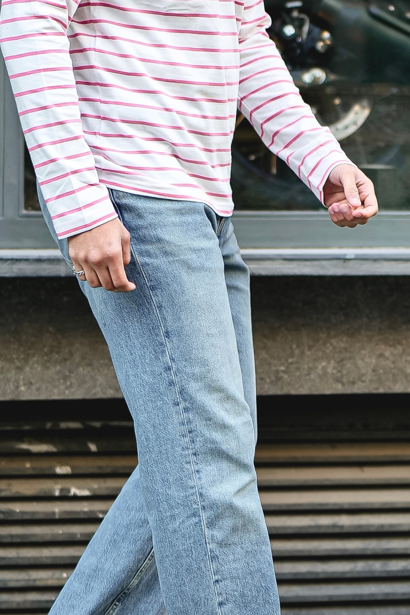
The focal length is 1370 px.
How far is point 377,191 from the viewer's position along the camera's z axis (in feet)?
13.6

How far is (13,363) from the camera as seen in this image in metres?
3.80

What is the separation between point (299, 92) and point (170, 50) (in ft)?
3.66

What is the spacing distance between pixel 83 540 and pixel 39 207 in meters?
0.96

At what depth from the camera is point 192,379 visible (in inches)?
103

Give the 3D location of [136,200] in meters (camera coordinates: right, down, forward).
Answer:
(-0.13, -0.21, 2.64)

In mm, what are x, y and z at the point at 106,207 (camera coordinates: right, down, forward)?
(-179, -183, 2491)

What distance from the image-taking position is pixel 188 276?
264 cm

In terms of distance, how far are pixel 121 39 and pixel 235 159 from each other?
4.74ft

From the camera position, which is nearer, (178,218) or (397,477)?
(178,218)

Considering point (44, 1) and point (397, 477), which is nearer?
point (44, 1)

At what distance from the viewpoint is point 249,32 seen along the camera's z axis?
3046 mm

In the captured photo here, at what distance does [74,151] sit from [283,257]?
1394mm

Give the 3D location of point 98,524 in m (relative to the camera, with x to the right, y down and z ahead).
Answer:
(-0.31, 0.63, 4.03)

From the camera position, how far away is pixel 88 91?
8.75 feet

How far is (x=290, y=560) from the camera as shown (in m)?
4.08

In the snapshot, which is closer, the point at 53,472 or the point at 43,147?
the point at 43,147

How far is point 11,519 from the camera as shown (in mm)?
3938

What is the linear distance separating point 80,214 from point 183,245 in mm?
258

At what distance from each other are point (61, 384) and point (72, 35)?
4.53 feet

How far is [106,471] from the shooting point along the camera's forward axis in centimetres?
401
